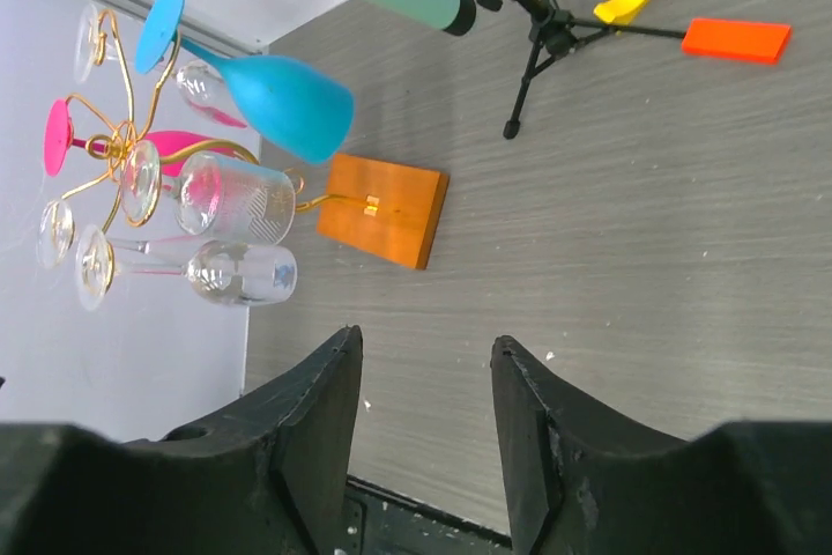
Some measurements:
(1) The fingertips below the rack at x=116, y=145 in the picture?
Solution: yes
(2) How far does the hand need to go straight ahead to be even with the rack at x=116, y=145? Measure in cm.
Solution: roughly 28.0 cm
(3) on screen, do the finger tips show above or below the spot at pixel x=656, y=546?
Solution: above
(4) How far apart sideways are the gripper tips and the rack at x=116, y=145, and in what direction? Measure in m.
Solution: left: 0.275 m
